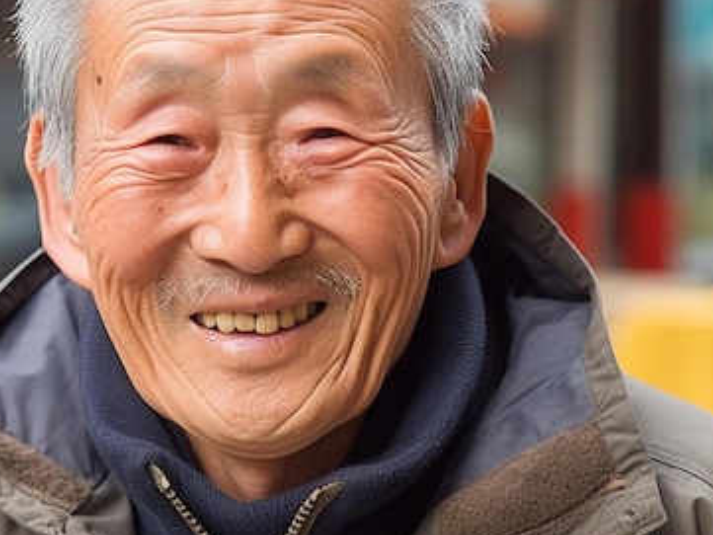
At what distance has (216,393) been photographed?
1.62m

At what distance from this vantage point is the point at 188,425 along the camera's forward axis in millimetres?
1649

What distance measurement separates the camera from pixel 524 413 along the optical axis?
1716mm

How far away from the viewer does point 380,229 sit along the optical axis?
1.59 m

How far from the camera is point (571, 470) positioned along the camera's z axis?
163 cm

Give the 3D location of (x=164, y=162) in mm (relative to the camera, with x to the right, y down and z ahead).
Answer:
(-174, -95, 1575)

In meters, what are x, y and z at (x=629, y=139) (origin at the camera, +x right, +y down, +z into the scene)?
(1.73, -0.82, 11.15)

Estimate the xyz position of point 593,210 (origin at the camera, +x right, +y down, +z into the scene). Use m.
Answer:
(1.44, -0.35, 10.63)

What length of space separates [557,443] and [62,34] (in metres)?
0.62

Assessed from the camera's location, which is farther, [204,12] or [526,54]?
[526,54]

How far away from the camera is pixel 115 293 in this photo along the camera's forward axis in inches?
64.5

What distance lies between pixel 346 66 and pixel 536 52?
9.09 m

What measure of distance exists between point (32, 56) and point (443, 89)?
0.42 m

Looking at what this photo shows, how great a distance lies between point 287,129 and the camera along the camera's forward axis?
1.55 m

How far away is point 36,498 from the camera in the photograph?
172 cm

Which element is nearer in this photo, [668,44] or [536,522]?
[536,522]

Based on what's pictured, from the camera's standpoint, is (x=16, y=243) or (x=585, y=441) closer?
(x=585, y=441)

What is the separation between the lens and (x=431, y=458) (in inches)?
65.5

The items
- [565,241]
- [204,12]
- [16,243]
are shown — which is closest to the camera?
[204,12]

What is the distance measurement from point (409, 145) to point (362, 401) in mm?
246

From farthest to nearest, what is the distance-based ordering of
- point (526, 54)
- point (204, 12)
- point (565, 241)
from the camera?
point (526, 54), point (565, 241), point (204, 12)

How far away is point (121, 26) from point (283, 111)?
184 mm

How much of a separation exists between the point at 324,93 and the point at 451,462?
1.29 ft
